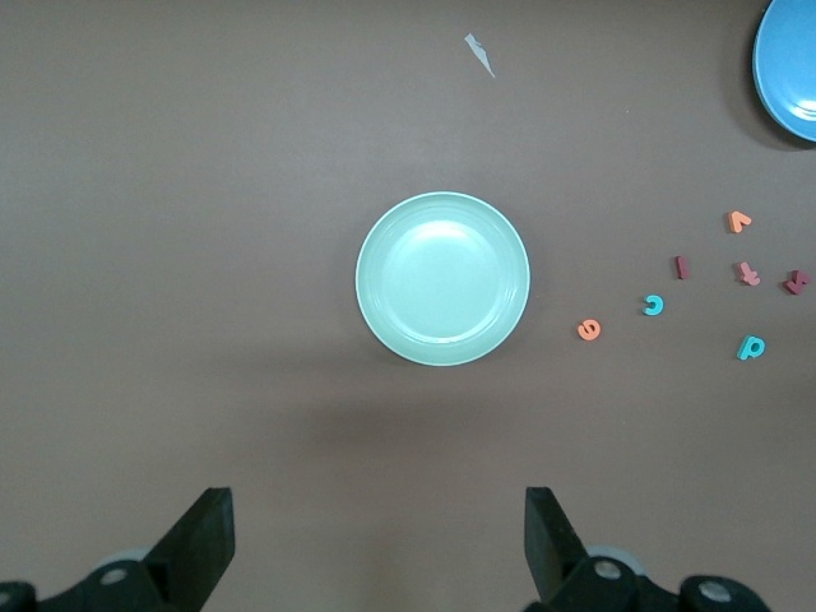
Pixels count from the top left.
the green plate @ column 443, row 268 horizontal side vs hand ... right
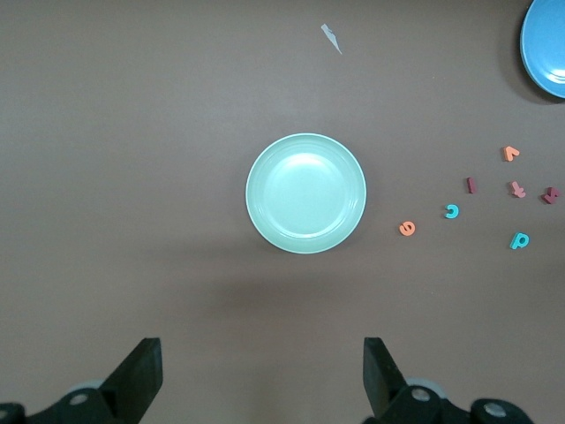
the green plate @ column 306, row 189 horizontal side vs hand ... right
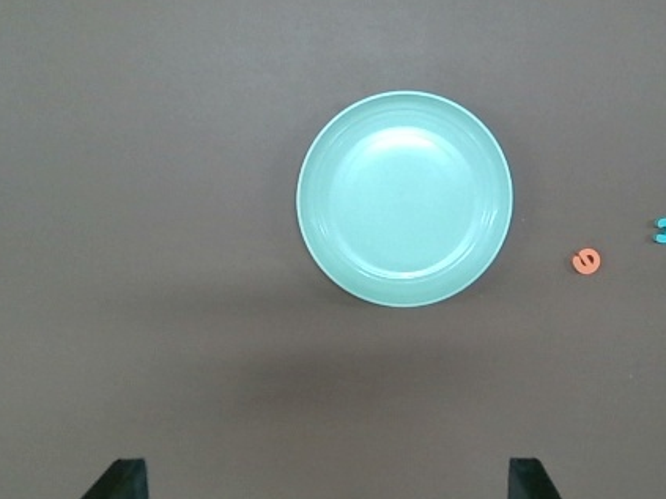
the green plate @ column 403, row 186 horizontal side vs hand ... right
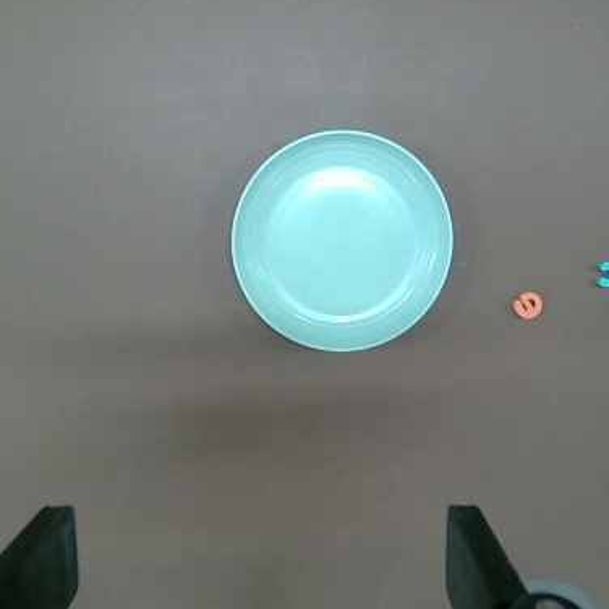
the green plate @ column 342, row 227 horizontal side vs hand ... right
